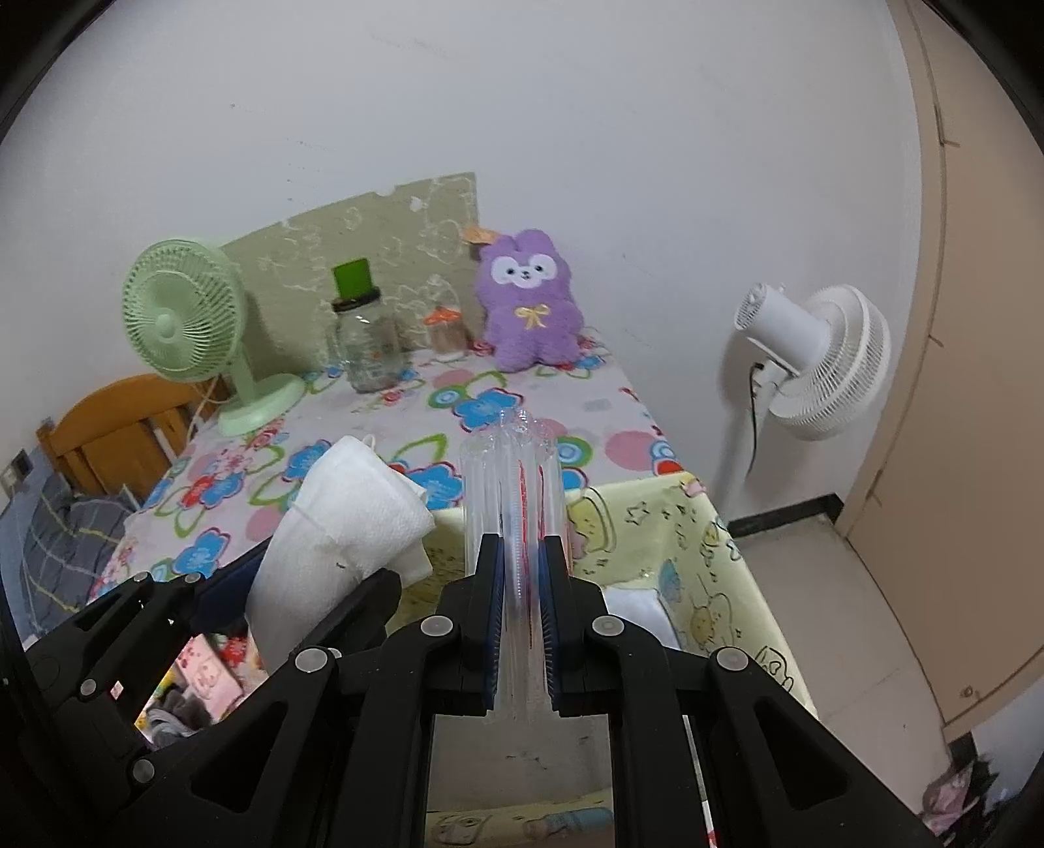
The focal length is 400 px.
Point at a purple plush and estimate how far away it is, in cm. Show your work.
Location: (534, 322)
Edges: (484, 308), (570, 292)
Apparent span = sqrt((570 - 484)**2 + (308 - 292)**2) = 87 px
Real span ~ 12.3 cm
Distance = focal length * real span / apparent span = 400 * 12.3 / 87 = 56.6 cm
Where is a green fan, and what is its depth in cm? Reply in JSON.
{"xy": [204, 342], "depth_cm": 39.8}
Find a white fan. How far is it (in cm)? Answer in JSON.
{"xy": [828, 348], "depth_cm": 49.0}
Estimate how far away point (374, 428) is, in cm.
47.2
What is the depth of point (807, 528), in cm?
108.5
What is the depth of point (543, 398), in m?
0.479
